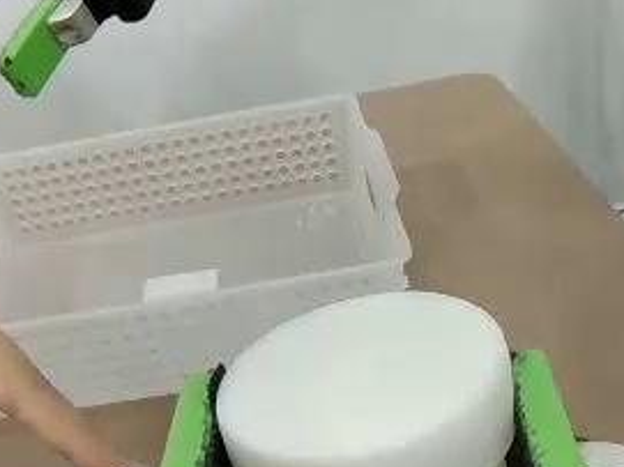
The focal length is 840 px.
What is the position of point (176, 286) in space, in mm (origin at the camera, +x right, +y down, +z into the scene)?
(-89, 35, 544)

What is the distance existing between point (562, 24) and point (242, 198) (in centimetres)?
118.0

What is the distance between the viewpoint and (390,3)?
1.485 m

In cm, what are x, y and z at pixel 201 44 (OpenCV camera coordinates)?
(-19.4, -32.8, 142.3)

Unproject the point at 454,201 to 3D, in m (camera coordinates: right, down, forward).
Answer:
(0.101, -0.022, 0.583)

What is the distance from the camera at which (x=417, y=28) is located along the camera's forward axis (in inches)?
60.01

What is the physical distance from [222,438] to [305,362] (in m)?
0.020

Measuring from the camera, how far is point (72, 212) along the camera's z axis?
1.991 feet

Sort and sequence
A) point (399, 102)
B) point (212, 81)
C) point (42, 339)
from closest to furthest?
point (42, 339) → point (399, 102) → point (212, 81)

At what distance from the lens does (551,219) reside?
1.809 ft

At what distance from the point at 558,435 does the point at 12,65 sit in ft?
0.809

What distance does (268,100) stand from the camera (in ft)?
4.924

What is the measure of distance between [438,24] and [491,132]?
0.930 metres

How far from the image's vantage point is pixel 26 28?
30.2cm

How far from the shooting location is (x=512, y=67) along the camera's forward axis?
5.268 ft

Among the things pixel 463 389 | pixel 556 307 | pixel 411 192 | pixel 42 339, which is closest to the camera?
pixel 463 389

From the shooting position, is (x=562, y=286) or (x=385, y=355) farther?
(x=562, y=286)

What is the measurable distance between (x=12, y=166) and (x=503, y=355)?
51.5cm

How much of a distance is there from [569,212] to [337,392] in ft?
1.501

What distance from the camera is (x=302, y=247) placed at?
0.561m

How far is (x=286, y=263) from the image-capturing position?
54.7cm

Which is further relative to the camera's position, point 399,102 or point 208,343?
point 399,102

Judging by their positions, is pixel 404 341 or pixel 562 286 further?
pixel 562 286
